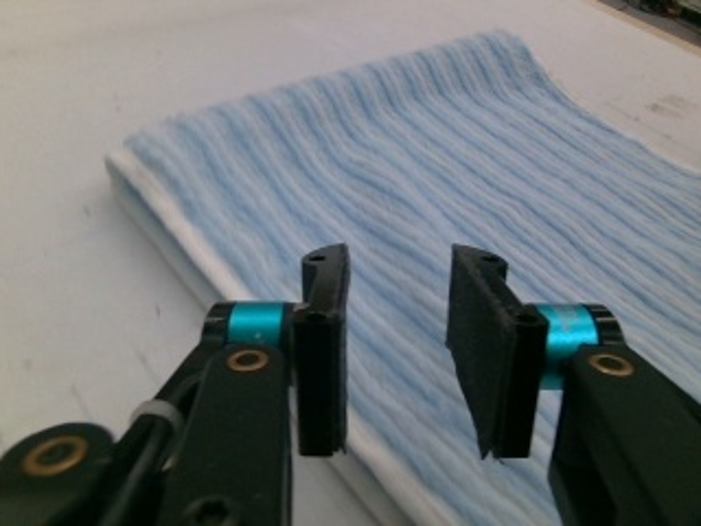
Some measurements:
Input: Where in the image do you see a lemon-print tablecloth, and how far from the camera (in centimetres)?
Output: This image doesn't seem to have a lemon-print tablecloth in it.
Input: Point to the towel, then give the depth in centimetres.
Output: (502, 143), 27cm
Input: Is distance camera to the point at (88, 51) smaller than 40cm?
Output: Yes
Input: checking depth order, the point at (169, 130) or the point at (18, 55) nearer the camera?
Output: The point at (169, 130)
